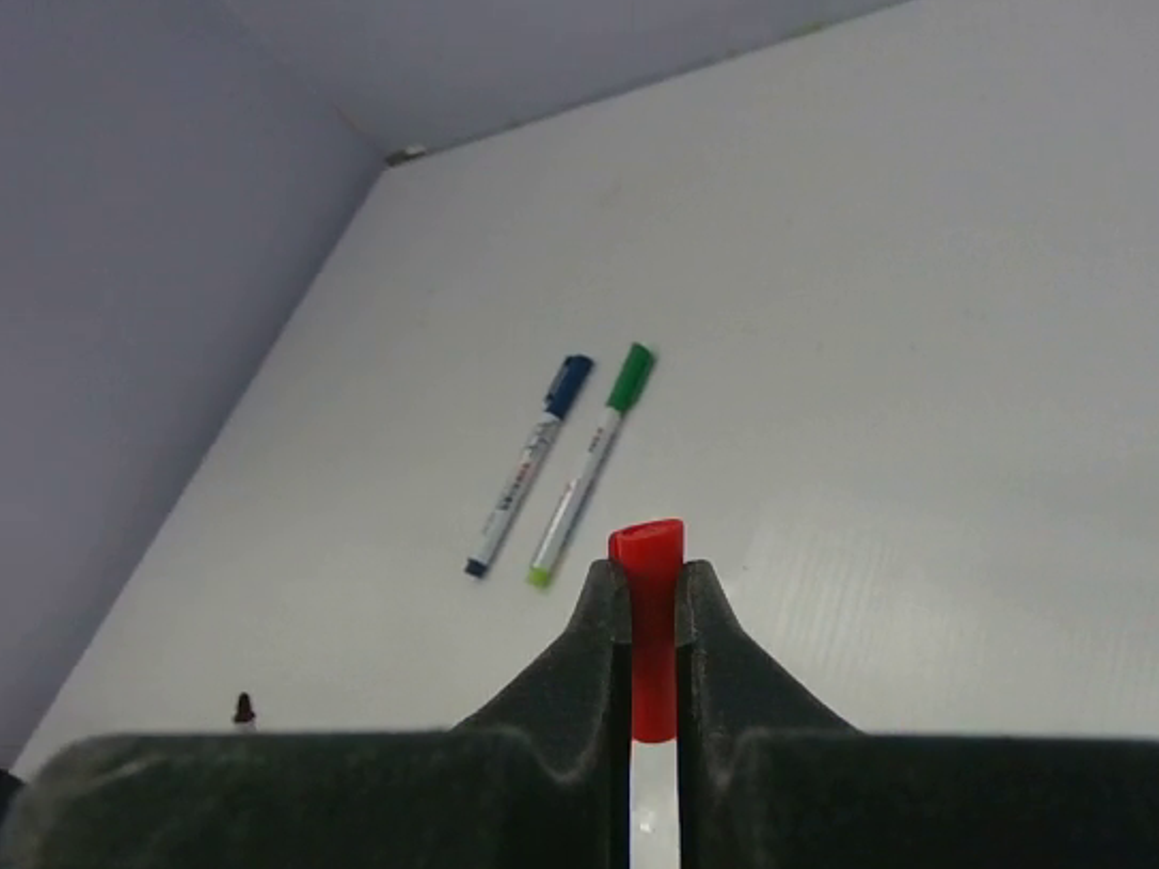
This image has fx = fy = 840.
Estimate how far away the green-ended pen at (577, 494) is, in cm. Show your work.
Physical span ≈ 13.9 cm
Edges: (536, 583), (645, 349)
Span in pixels = √((645 - 536)² + (583 - 349)²) = 258 px
Distance from the camera = focal length · physical span / span in pixels = 840 · 13.9 / 258 = 45.3 cm
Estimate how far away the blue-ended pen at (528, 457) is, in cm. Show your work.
Physical span ≈ 13.9 cm
Edges: (469, 573), (582, 355)
Span in pixels = √((582 - 469)² + (573 - 355)²) = 246 px
Distance from the camera = focal length · physical span / span in pixels = 840 · 13.9 / 246 = 47.5 cm
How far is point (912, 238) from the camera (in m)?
0.402
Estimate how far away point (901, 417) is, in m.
0.353
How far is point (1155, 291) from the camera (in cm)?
31.7
